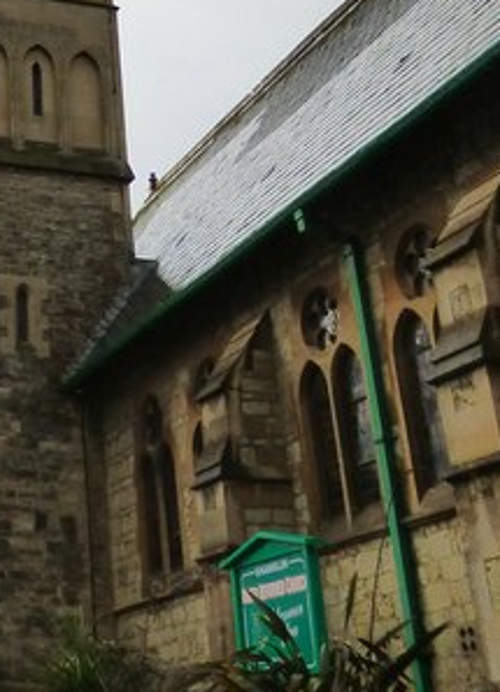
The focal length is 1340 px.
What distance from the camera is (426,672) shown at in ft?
44.0

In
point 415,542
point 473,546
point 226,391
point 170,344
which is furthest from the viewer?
point 170,344

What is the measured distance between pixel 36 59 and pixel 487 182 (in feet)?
45.1

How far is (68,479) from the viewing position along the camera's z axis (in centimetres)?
2148

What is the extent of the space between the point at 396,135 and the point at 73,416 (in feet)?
32.4

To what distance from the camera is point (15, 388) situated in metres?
21.7

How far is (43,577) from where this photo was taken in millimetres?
20696

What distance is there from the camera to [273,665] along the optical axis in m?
11.8

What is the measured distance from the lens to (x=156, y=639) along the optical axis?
63.2 ft

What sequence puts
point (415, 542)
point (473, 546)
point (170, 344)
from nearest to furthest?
point (473, 546) < point (415, 542) < point (170, 344)

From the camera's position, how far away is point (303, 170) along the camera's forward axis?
708 inches

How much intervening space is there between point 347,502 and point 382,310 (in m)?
2.21

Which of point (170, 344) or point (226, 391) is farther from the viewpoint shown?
point (170, 344)

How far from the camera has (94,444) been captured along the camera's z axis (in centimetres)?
2184

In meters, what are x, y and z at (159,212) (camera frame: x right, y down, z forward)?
(-1.79, -2.64, 26.47)

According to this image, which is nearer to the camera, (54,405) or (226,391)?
(226,391)

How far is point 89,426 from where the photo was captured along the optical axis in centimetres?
2196

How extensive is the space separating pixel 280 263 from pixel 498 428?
5.76 metres

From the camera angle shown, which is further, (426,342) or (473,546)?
(426,342)

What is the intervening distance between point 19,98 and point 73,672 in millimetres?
11579

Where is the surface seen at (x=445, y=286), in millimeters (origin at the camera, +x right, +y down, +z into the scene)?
(1799, -557, 12621)

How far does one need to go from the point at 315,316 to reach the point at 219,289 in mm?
2325

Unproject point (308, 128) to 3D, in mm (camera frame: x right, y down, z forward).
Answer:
(843, -3135, 19332)
